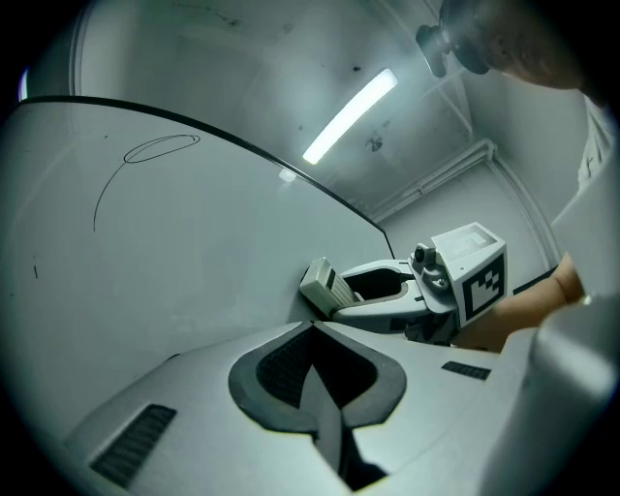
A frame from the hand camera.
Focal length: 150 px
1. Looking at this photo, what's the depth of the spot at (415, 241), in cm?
218.6 centimetres.
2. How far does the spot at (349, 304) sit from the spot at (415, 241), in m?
2.683 metres.
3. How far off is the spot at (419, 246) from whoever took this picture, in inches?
6.1 inches.
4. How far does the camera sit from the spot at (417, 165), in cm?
171.7 centimetres.
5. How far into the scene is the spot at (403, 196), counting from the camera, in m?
2.067 metres.
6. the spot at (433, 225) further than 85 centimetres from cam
Yes.
